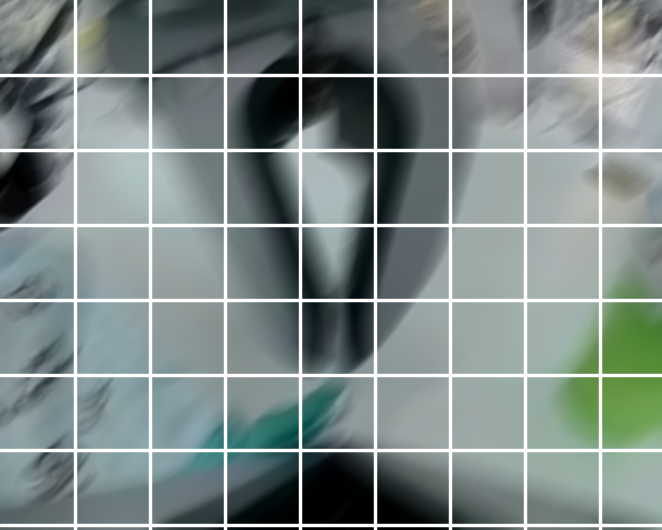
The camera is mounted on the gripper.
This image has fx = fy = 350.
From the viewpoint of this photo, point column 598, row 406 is 10 centimeters away.
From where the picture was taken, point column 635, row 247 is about 8 centimeters away.
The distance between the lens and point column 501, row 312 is 16 centimeters.
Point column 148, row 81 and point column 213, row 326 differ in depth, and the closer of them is point column 148, row 81.
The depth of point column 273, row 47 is 10 centimeters.
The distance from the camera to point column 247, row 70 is 10 centimeters.
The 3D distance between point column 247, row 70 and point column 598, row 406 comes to 17 centimeters.
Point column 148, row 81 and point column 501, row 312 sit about 18 centimeters from each other.
